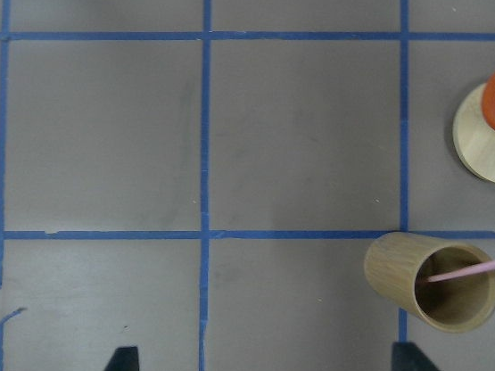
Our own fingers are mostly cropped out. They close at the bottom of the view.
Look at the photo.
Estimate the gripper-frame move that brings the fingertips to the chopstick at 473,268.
right by 20.9cm, then down by 2.6cm, then forward by 22.0cm
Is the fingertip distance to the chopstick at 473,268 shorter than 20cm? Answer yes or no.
no
